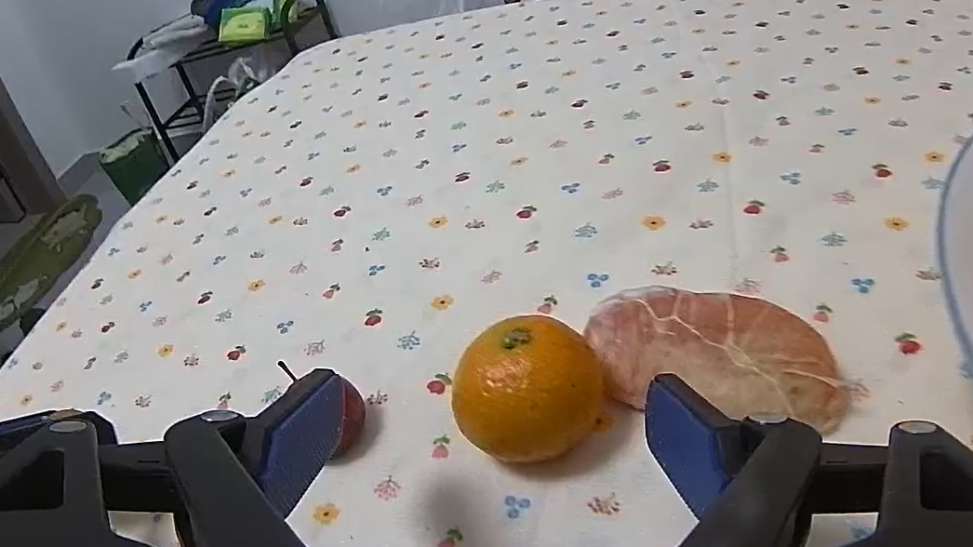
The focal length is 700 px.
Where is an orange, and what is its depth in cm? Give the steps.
Location: (526, 381)
Edges: (451, 389), (602, 389)
Size in the image = 602 − 451 = 151 px
Physical size ≈ 3.9 cm
Depth = focal length × physical size / size in the image = 700 × 3.9 / 151 = 18.1 cm
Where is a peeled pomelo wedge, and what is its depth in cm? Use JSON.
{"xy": [743, 352], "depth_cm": 16.8}
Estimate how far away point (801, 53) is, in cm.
32.4
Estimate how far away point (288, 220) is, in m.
0.320
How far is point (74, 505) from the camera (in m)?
0.063
